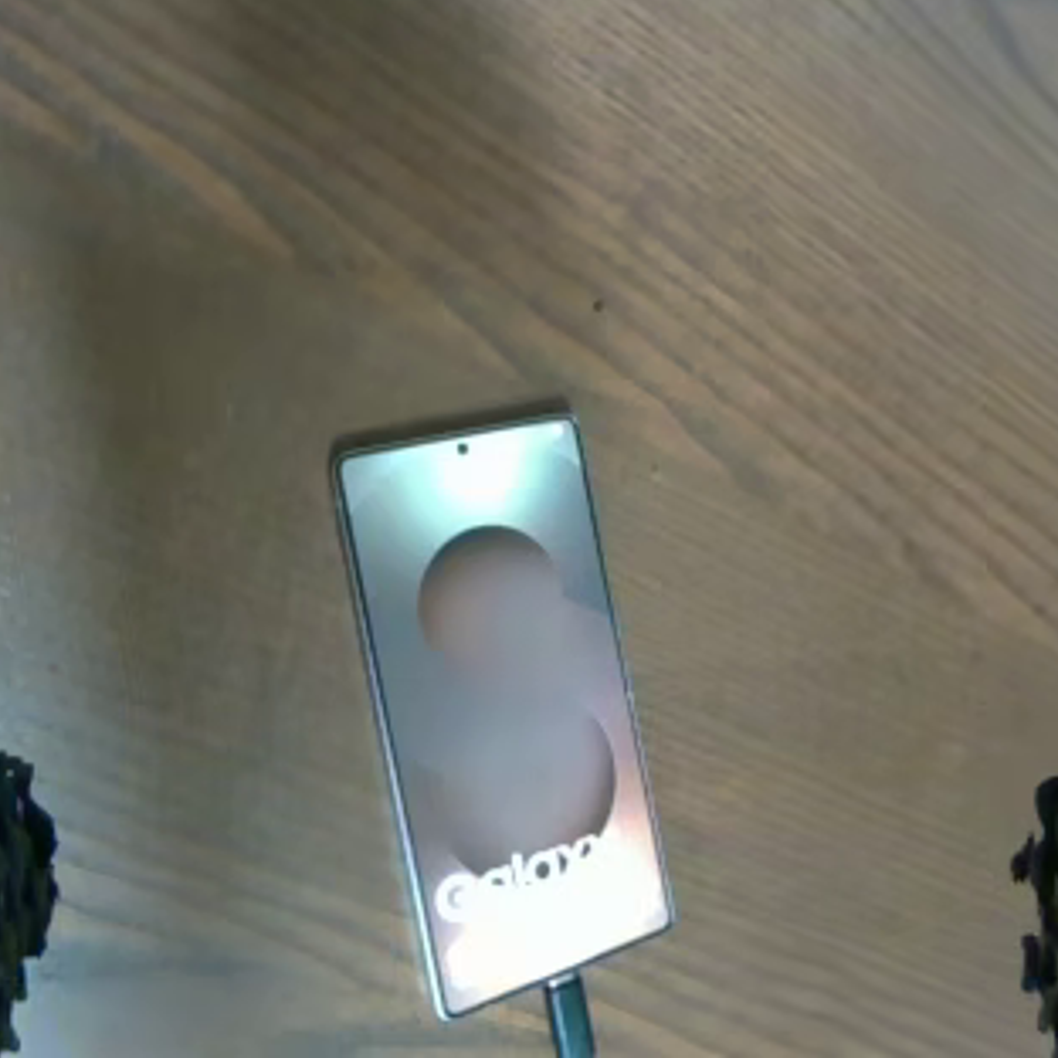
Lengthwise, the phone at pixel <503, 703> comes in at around 16cm.
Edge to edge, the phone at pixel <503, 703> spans 8cm.
